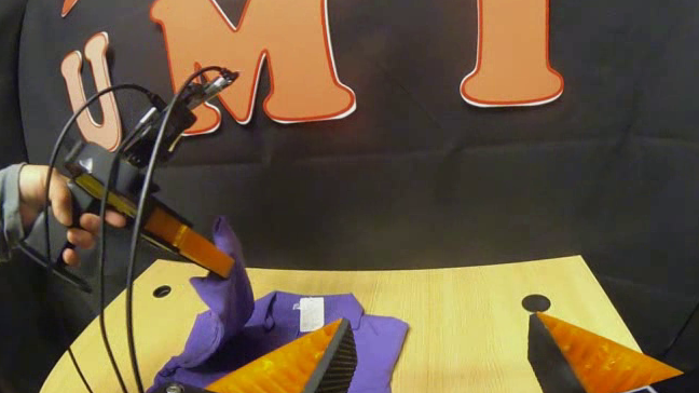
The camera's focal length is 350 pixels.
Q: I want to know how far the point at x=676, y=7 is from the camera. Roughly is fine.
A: The z-distance from the camera to the point at x=676, y=7 is 27 cm.
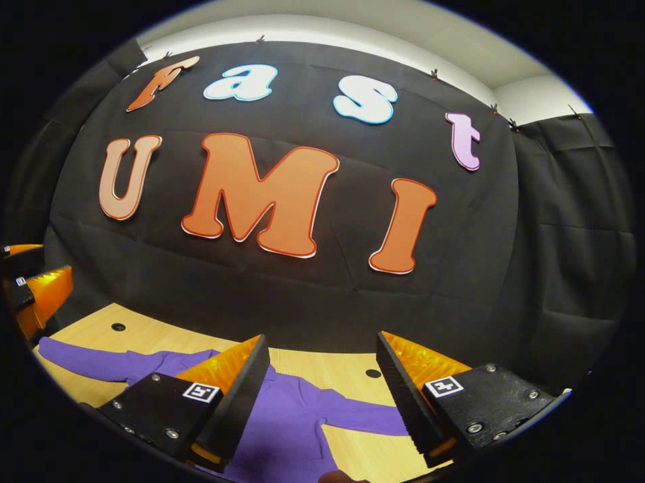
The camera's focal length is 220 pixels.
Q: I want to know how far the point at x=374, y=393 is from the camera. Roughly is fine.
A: The z-distance from the camera to the point at x=374, y=393 is 44 cm.
